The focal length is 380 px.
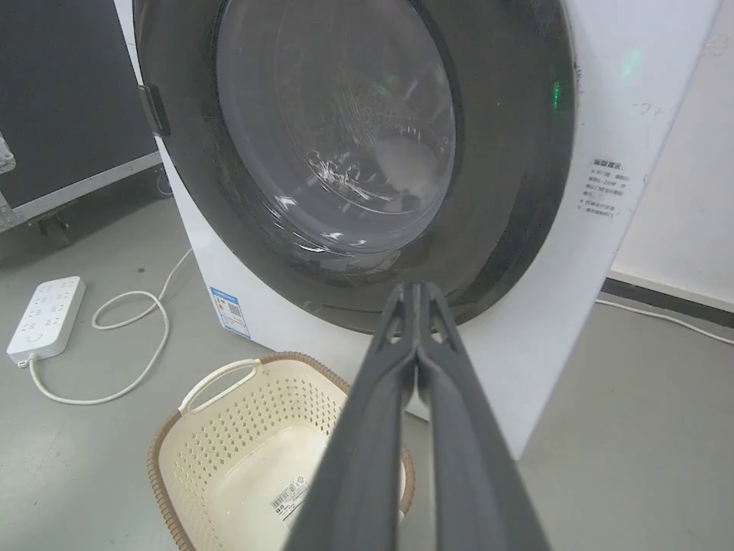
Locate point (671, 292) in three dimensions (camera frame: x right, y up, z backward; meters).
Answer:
(0.694, -0.040, -0.781)

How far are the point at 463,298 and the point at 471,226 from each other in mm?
76

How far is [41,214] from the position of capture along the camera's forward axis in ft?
3.352

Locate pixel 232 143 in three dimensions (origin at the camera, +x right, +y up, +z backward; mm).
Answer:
(-168, 166, -486)

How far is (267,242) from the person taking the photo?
1.654 ft

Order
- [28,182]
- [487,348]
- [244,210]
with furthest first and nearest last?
1. [28,182]
2. [244,210]
3. [487,348]

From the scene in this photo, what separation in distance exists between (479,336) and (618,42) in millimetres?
316

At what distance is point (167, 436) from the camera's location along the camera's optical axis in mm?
489

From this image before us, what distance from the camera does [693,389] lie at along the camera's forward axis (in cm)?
65.2

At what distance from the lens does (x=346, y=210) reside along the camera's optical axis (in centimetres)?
48.2

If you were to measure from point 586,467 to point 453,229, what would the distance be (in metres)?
0.494

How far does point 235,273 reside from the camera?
65.2 centimetres

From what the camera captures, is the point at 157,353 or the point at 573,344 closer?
the point at 573,344

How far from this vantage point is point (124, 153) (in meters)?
1.125

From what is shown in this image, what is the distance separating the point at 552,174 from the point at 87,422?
80.6cm

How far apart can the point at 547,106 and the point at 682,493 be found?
0.641 meters

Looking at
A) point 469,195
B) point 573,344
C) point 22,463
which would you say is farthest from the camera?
point 22,463

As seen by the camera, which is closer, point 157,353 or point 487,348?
point 487,348

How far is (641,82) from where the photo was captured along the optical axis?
0.773ft

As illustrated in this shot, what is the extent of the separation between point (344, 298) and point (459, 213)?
190mm

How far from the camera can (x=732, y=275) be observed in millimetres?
703

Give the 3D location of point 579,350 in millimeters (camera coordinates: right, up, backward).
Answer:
(444, -157, -744)

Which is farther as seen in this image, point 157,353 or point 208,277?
point 157,353
